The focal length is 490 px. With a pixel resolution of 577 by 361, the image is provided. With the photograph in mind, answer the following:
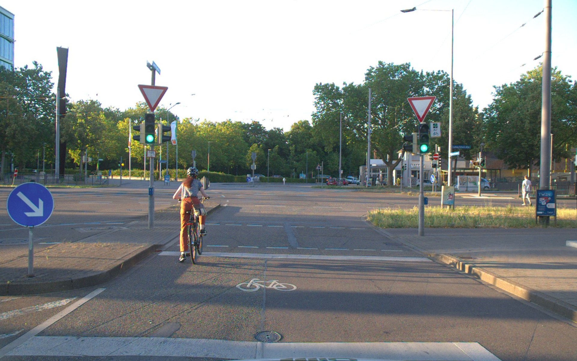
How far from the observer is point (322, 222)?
17.1 meters

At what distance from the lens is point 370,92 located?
6034cm

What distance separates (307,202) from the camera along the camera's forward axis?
90.4ft

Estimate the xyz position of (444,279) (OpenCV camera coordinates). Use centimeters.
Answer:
(246, 159, 790)

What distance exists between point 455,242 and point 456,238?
0.93 m

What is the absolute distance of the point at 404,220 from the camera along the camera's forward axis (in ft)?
57.0

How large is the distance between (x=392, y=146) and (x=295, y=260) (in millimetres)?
65013

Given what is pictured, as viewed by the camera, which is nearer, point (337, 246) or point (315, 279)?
point (315, 279)

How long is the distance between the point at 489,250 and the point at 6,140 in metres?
62.2

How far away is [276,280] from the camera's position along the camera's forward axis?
7648mm

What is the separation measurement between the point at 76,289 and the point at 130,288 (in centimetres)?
70

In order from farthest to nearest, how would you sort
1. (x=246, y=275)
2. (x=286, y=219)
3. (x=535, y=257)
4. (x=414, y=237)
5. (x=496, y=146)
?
(x=496, y=146)
(x=286, y=219)
(x=414, y=237)
(x=535, y=257)
(x=246, y=275)

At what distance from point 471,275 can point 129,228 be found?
9.74m

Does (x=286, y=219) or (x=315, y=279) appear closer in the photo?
(x=315, y=279)

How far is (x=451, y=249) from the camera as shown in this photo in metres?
11.3

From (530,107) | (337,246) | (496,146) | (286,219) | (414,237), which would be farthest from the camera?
(496,146)

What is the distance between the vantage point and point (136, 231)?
1345 centimetres

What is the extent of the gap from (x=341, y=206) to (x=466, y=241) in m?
13.5

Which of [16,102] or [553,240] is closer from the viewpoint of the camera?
[553,240]

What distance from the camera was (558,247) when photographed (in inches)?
435

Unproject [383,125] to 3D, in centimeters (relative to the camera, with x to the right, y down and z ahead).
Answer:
(1346, -739, 7286)

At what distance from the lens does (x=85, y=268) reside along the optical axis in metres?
7.49

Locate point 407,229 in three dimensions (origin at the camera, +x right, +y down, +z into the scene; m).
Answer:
(3.68, 1.59, 15.69)
